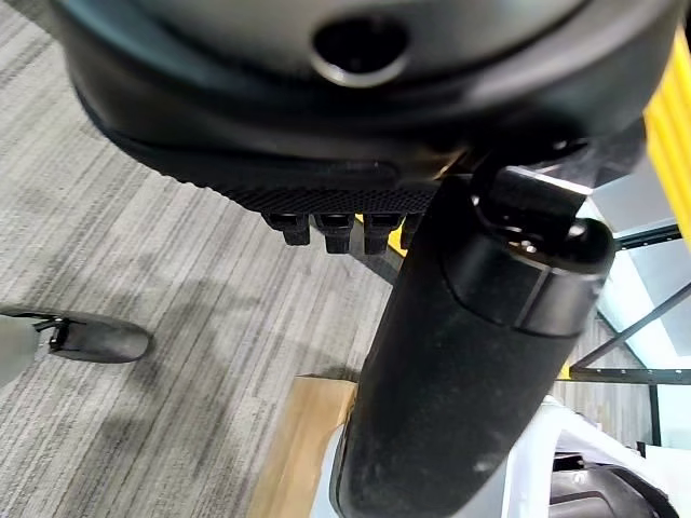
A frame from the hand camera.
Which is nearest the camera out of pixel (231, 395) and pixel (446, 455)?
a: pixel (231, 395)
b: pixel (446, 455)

b: pixel (446, 455)

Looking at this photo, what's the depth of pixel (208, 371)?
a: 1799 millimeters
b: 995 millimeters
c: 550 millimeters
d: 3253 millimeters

c: 550 millimeters

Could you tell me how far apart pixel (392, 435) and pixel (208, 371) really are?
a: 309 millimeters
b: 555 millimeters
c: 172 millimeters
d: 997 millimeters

b: 555 millimeters

